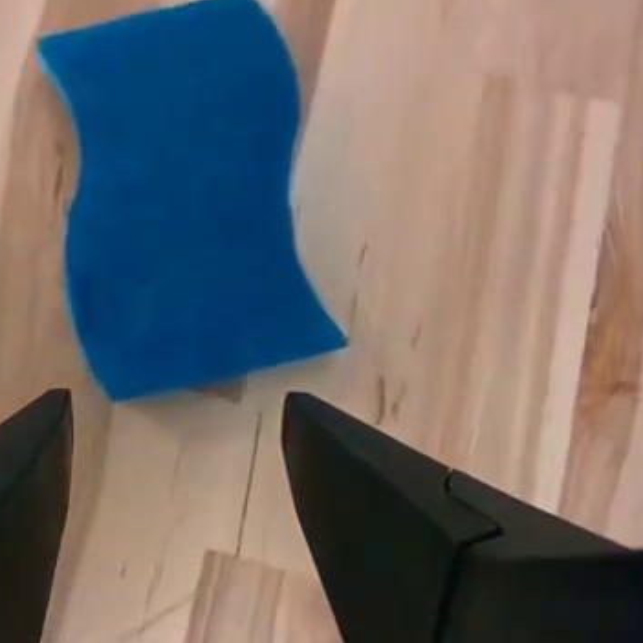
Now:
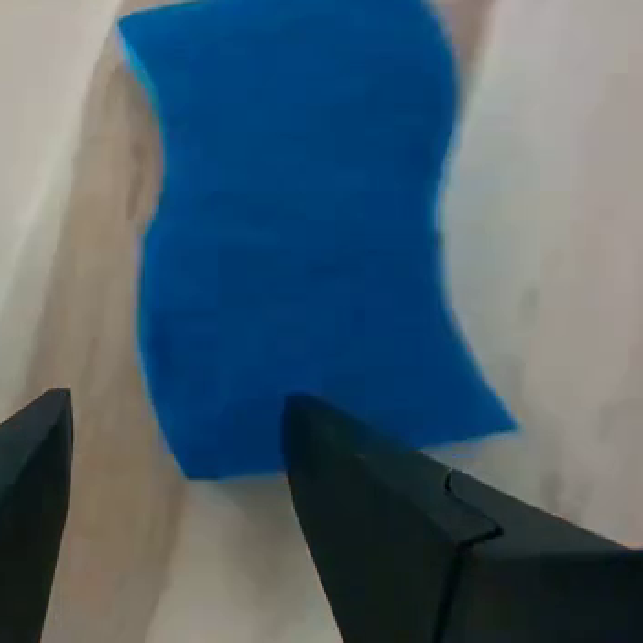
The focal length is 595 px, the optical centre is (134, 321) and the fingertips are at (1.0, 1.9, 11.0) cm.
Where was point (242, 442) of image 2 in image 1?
[152, 367]
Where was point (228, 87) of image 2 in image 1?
[128, 94]
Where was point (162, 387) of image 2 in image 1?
[88, 331]
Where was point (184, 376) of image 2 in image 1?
[105, 318]
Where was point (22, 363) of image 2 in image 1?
out of view
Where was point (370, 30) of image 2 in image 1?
[236, 47]
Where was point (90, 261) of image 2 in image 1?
[24, 236]
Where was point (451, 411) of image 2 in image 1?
[301, 332]
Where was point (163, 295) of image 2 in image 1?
[86, 258]
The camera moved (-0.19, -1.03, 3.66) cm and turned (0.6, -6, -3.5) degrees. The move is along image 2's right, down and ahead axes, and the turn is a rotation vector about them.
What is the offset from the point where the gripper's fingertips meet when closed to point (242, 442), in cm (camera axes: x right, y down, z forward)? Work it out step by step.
In image 1: (152, 367)
Lens distortion: small
With the camera's turn undone = (152, 367) rotated by (-0.6, 6, 3.5) degrees = (212, 377)
Parallax in y = 377 − 442 = -65 px
Pixels from centre = 377 − 321 = 56 px
Depth = (focal length × move down − pixels from centre × move ahead) / parallax = (595 × (-1.03) − 56 × 3.66) / (-65) = (-612.85 − 204.96) / (-65) = -817.81 / (-65) = 12.6 cm
Right of the camera = (x − centre x) × depth / focal length = (242 − 134) × 12.6 / 595 = 2.3 cm
Down from the camera = (y − centre y) × depth / focal length = (442 − 321) × 12.6 / 595 = 2.6 cm
Offset = (right, down, depth) − fingertips = (2.3, 2.6, 12.6) − (1.0, 1.9, 11.0) = (1.3, 0.7, 1.6) cm
Between the fingers? maybe
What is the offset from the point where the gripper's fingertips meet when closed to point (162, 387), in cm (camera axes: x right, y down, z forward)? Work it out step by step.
In image 1: (88, 331)
Lens distortion: small
With the camera's turn undone = (88, 331) rotated by (-0.6, 6, 3.5) degrees = (150, 336)
Parallax in y = 336 − 387 = -51 px
Pixels from centre = 336 − 321 = 15 px
Depth = (focal length × move down − pixels from centre × move ahead) / parallax = (595 × (-1.03) − 15 × 3.66) / (-51) = (-612.85 − 54.9) / (-51) = -667.75 / (-51) = 13.1 cm
Right of the camera = (x − centre x) × depth / focal length = (162 − 134) × 13.1 / 595 = 0.6 cm
Down from the camera = (y − centre y) × depth / focal length = (387 − 321) × 13.1 / 595 = 1.5 cm
Offset = (right, down, depth) − fingertips = (0.6, 1.5, 13.1) − (1.0, 1.9, 11.0) = (-0.4, -0.4, 2.1) cm
Between the fingers? no
